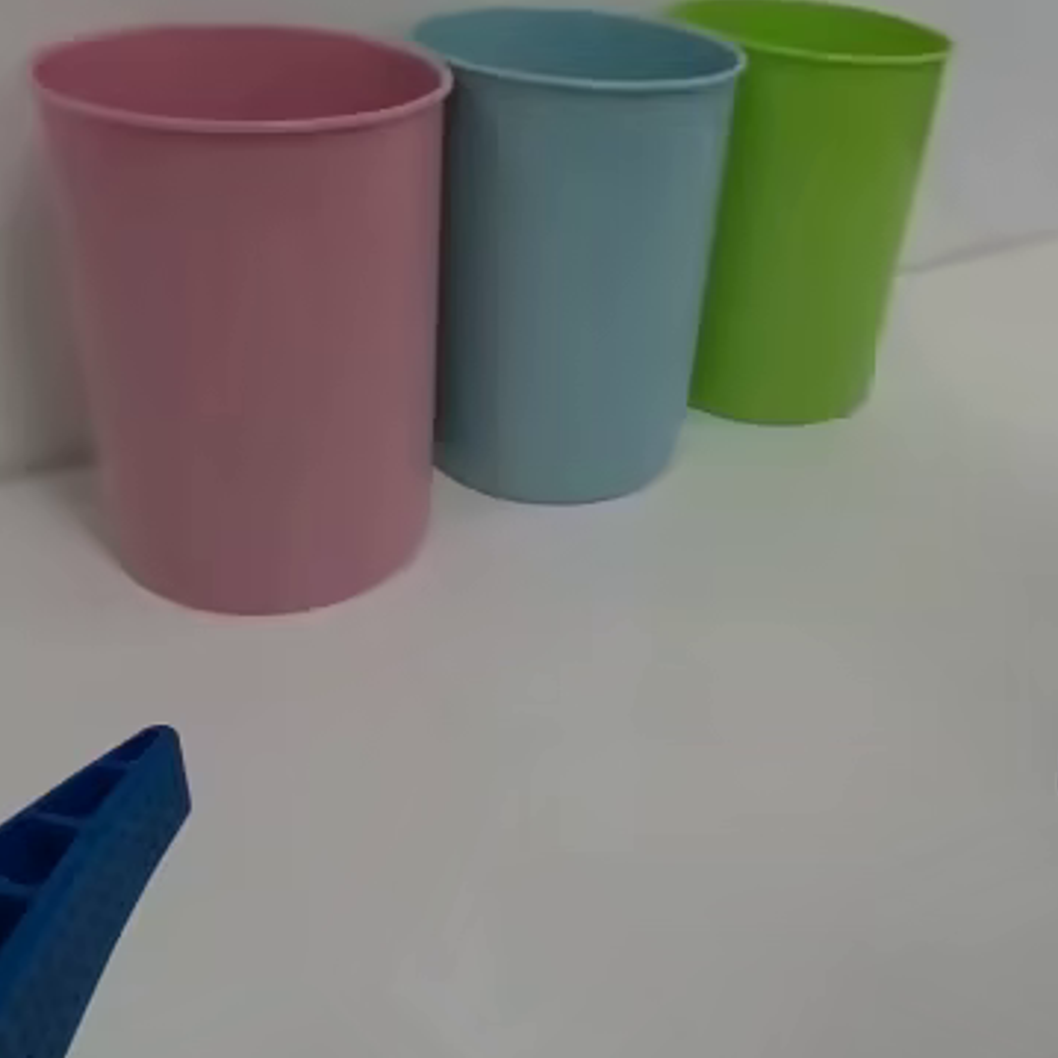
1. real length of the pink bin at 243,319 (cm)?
Around 26.7 cm.
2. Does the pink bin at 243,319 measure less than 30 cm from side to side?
Yes.
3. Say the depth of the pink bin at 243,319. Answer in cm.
Around 44.1 cm.
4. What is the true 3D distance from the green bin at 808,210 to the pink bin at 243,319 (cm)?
Around 31.9 cm.
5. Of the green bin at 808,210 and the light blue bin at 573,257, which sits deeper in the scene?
The green bin.
